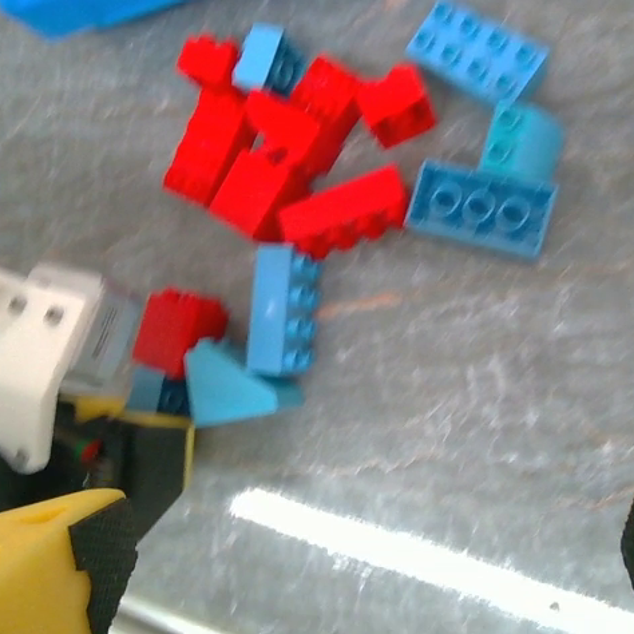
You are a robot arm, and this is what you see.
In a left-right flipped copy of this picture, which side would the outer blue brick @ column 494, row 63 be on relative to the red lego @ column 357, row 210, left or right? left
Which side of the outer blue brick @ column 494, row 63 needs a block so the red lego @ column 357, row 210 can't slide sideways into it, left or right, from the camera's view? left
